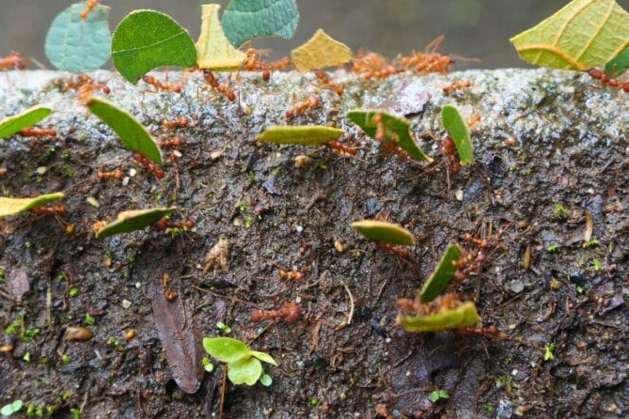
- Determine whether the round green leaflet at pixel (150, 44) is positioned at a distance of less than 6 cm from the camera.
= Nope.
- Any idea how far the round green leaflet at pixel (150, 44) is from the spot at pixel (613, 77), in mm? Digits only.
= 65
